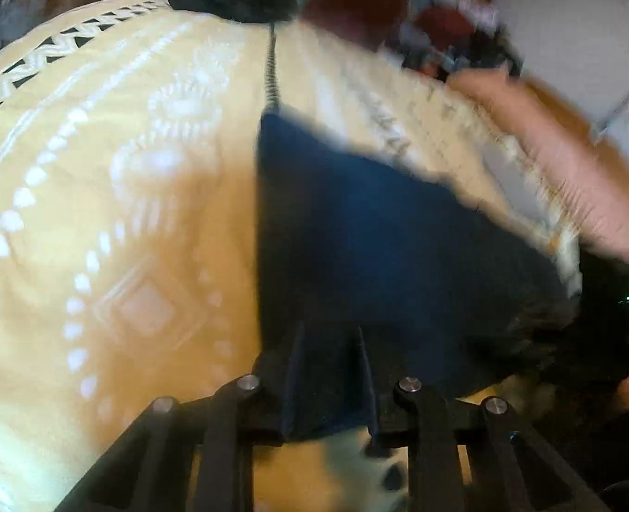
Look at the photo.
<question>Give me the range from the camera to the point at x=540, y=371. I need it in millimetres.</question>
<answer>around 163 millimetres</answer>
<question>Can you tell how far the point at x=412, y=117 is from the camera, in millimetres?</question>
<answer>around 569 millimetres</answer>
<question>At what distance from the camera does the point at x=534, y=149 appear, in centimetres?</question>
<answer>around 85.8 centimetres</answer>
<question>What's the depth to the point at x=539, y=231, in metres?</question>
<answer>around 0.583 metres</answer>
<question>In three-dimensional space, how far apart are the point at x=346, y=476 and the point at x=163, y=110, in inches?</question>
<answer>around 12.3 inches</answer>
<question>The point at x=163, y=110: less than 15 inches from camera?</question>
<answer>yes</answer>
